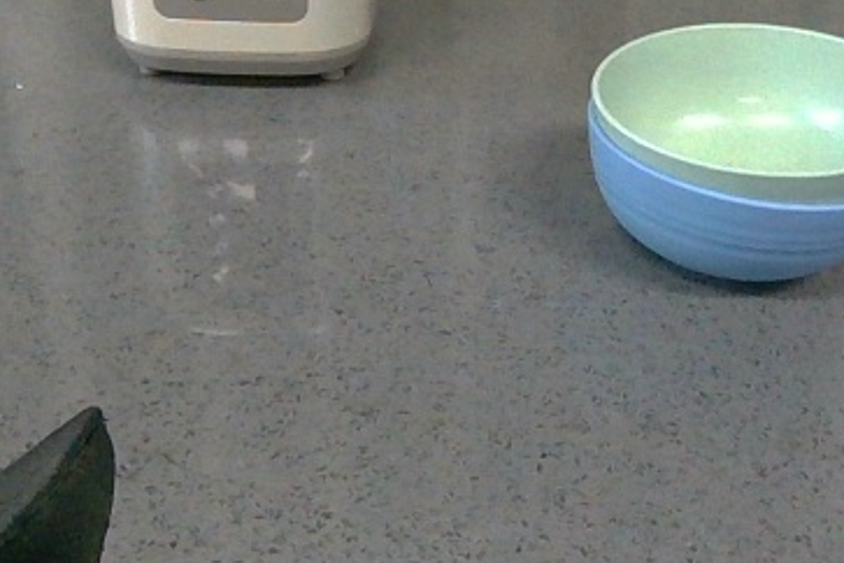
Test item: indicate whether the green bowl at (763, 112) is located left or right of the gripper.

right

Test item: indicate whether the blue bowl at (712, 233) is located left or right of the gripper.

right

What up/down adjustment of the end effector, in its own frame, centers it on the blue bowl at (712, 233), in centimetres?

down 10.3 cm

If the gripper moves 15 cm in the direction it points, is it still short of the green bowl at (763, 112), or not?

yes

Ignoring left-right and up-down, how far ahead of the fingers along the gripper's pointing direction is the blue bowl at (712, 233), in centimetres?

~23.3 cm

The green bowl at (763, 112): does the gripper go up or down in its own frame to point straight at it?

down

